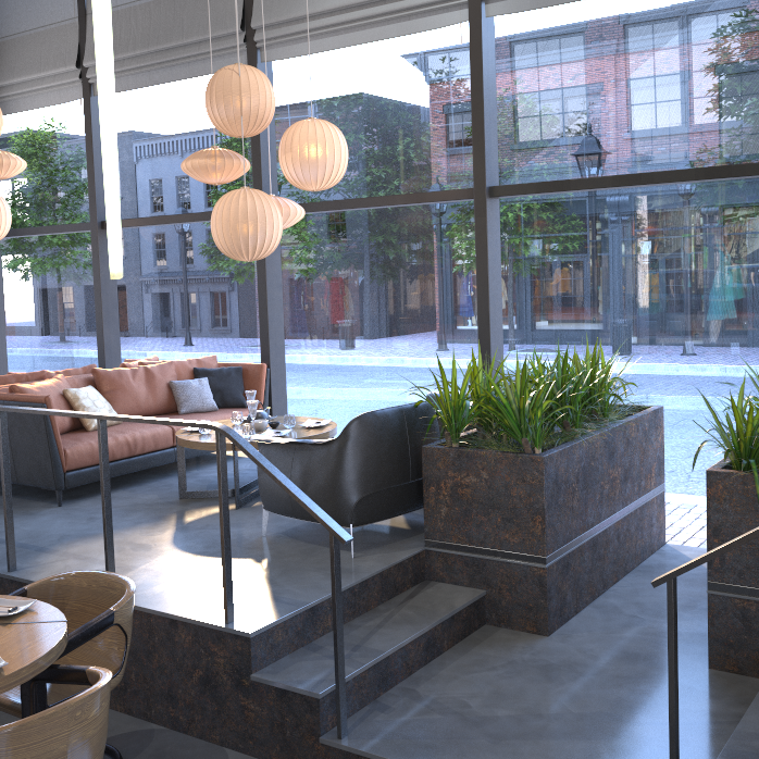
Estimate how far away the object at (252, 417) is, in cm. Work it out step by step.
Edge pixels: (252, 399), (253, 434)
Real span ≈ 22.6 cm
Apparent span = sqrt((253 - 252)^2 + (434 - 399)^2) = 35 px
Focal length ≈ 960 px
Depth = focal length * real span / apparent span = 960 * 22.6 / 35 = 619.9 cm
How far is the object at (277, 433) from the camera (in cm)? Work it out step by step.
Edge pixels: (257, 434), (291, 435)
Real span ≈ 22.1 cm
Apparent span = sqrt((291 - 257)^2 + (435 - 434)^2) = 34 px
Depth = focal length * real span / apparent span = 960 * 22.1 / 34 = 624.0 cm
